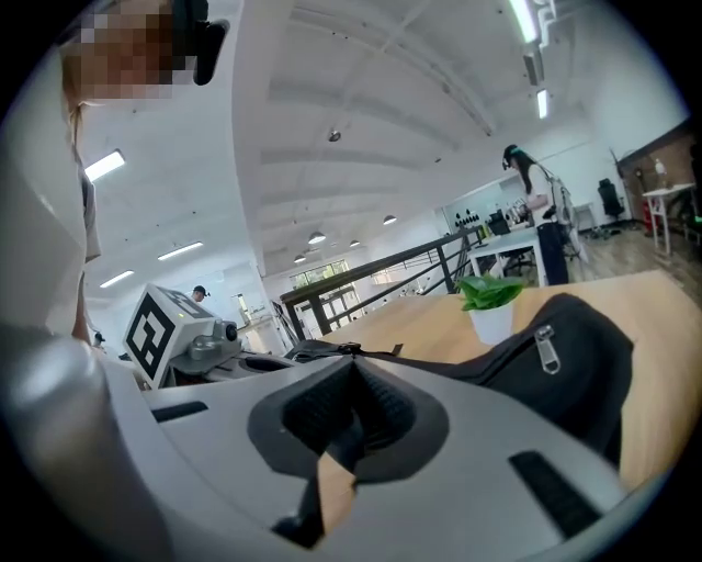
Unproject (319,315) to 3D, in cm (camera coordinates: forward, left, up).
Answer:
(93.7, 19.0, -23.1)

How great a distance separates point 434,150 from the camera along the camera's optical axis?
3.938m

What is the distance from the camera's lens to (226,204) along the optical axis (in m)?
2.932

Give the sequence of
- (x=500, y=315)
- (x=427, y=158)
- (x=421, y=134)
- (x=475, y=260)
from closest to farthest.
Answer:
(x=500, y=315) < (x=475, y=260) < (x=421, y=134) < (x=427, y=158)

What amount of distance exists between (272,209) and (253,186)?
335.5cm

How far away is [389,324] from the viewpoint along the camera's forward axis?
0.660m

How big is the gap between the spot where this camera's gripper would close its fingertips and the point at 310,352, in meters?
0.185

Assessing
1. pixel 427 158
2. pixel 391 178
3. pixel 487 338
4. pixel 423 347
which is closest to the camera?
pixel 487 338

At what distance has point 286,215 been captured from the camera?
4.901 m

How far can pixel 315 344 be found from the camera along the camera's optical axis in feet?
0.997

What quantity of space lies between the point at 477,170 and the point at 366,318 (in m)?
6.072

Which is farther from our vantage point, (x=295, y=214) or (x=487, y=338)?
(x=295, y=214)

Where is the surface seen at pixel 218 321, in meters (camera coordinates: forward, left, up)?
(0.143, 0.140, -0.048)

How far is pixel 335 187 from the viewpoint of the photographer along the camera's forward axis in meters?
4.577

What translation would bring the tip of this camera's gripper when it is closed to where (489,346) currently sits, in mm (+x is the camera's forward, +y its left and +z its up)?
(189, -319, -107)

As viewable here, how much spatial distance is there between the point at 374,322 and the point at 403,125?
4.175 m

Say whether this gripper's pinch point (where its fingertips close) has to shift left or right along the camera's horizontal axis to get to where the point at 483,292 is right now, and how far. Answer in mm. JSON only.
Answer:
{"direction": "right", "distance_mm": 275}

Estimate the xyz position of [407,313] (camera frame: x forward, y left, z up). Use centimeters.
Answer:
(70.6, -24.5, -16.7)

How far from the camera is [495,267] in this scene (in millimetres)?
2422

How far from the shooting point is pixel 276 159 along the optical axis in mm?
2836

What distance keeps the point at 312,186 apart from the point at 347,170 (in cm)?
103.8

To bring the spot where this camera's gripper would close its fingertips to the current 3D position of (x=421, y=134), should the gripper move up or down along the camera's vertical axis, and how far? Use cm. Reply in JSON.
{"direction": "up", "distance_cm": 353.8}

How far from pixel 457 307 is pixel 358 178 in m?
4.977

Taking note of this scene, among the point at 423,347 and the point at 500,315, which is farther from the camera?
the point at 423,347

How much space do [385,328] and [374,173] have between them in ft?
16.881

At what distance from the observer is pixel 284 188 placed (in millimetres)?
3797

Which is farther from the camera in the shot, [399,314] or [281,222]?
[281,222]
